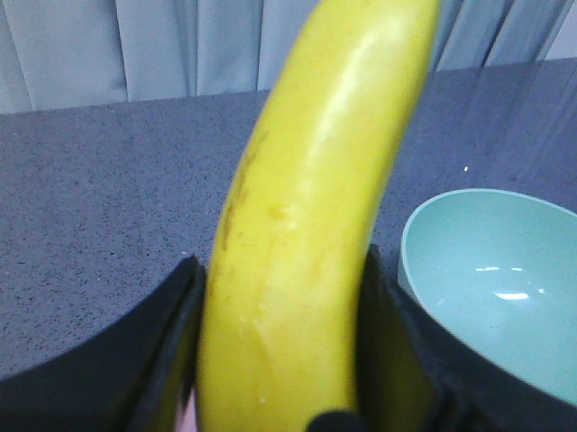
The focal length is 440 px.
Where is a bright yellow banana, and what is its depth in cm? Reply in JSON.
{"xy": [306, 226], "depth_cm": 9.6}
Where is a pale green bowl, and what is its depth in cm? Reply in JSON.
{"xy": [491, 279], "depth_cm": 40.2}
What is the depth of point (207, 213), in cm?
46.1
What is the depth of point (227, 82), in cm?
66.1
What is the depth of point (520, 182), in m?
0.58
